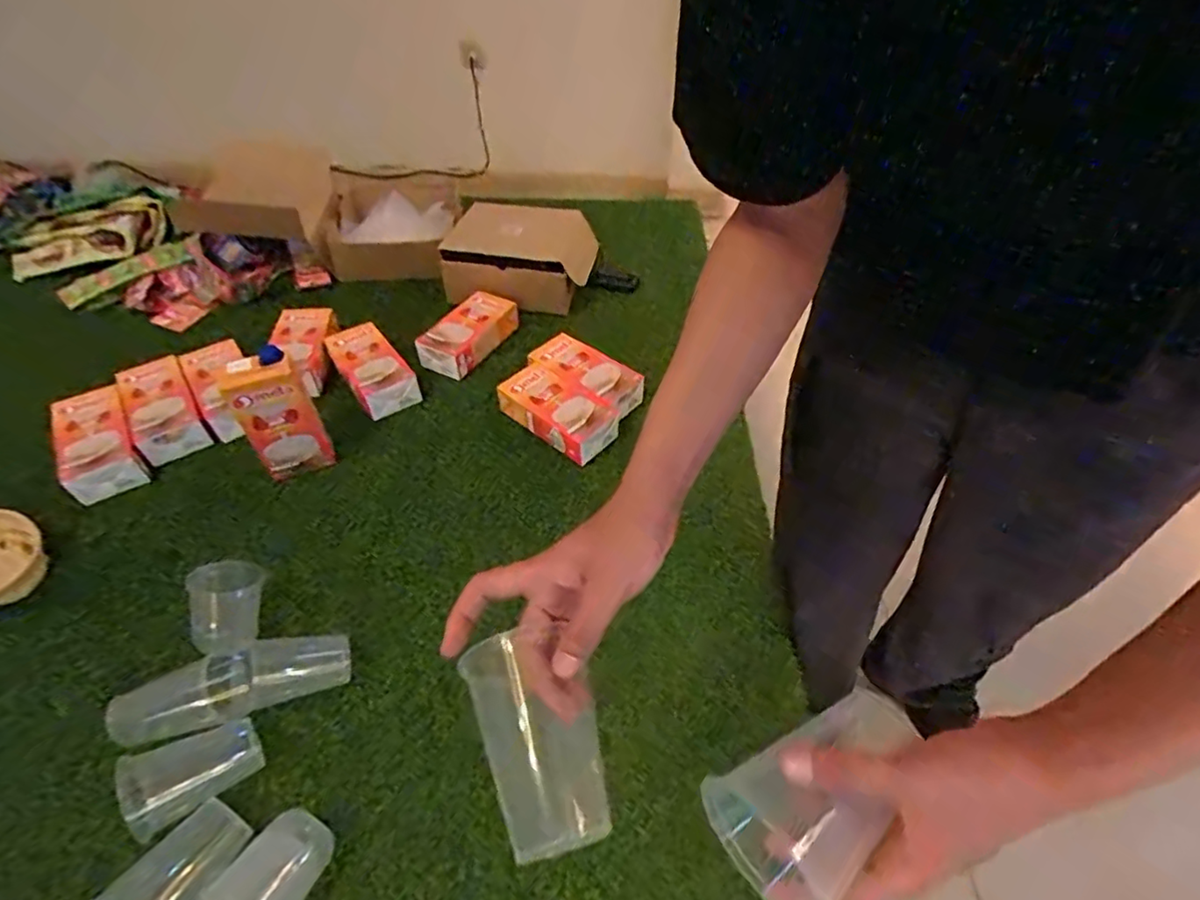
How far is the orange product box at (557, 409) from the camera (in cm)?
103.2
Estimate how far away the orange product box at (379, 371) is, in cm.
109.8
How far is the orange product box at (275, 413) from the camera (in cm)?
90.6
